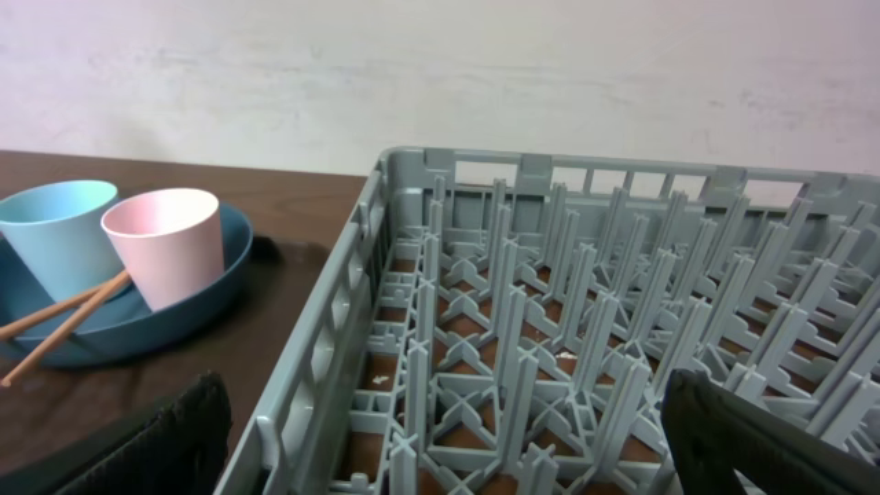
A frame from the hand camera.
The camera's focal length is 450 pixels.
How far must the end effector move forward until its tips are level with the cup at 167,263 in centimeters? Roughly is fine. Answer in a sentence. To be level with the cup at 167,263, the gripper must still advance 21 cm.
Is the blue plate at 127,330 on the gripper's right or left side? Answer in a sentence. From the hand's current position, the blue plate is to the left.
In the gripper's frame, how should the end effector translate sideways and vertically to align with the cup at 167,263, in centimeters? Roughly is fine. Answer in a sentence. Move the gripper 19 cm to the left and 7 cm down.
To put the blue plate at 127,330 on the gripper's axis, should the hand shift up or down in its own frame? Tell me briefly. The gripper should go down.
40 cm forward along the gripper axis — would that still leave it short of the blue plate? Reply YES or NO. NO
